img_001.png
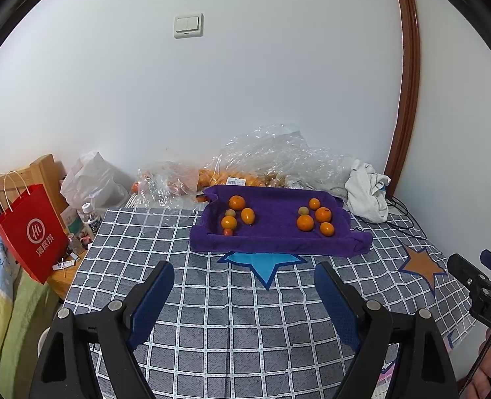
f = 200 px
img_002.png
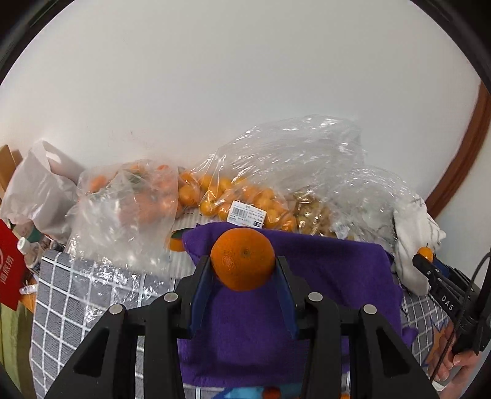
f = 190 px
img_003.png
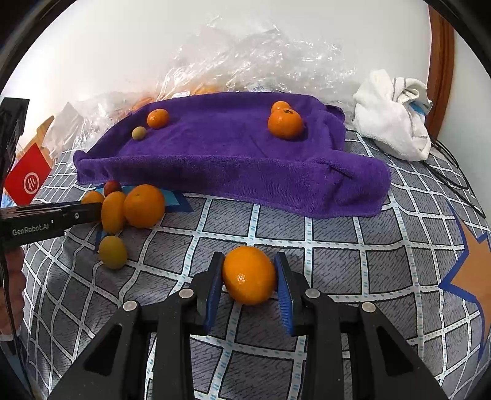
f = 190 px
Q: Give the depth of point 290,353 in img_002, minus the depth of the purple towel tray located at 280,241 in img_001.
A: -0.201 m.
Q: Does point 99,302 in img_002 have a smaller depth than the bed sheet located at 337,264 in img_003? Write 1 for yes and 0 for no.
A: 0
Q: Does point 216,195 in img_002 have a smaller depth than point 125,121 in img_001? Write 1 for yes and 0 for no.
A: 1
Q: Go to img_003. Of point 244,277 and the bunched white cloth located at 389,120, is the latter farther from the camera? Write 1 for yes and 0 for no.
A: 1
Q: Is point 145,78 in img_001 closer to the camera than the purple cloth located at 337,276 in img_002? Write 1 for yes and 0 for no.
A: 0
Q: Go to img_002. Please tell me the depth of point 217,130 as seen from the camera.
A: 0.303 m.
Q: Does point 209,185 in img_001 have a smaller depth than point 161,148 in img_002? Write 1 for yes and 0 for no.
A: 0
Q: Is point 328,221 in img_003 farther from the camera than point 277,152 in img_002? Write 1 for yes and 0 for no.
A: 0
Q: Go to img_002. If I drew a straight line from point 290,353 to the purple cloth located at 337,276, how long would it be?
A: 0.149 m.
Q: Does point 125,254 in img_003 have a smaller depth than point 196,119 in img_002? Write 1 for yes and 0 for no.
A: 1
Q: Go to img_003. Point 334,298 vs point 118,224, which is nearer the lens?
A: Point 334,298.
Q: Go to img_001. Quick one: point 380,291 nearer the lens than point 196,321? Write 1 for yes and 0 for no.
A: 0
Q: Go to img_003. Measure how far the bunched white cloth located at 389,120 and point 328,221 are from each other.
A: 0.169 m.
